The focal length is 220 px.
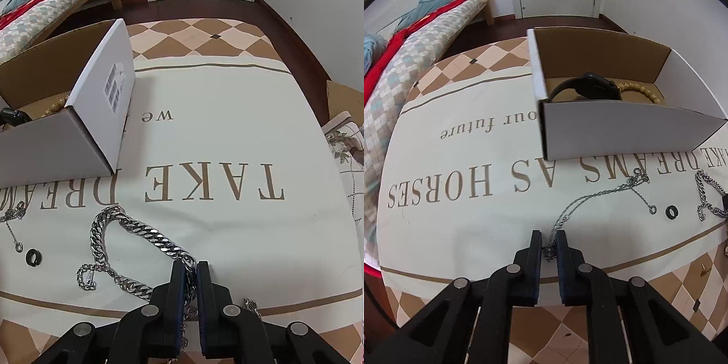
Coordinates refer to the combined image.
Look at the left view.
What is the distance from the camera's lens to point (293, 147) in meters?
0.159

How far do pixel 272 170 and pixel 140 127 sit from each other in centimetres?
10.8

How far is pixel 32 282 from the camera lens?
12.2 centimetres

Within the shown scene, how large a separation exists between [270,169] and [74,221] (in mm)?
146

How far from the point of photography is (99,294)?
4.68 inches

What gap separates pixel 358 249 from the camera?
12.1cm

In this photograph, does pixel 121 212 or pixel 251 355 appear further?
pixel 121 212

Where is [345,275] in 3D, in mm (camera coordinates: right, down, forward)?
(116, 62, 112)

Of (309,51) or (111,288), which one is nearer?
(111,288)

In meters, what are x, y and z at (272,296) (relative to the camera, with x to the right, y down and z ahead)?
(0.056, 0.069, 0.112)

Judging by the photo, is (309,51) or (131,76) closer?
(131,76)

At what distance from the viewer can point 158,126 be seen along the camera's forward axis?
17.2 cm

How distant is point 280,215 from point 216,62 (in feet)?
0.566

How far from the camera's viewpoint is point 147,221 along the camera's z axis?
0.138 meters

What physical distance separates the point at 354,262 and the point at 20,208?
0.272 meters

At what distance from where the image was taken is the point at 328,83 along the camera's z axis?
1.584ft

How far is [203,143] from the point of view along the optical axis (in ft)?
0.532
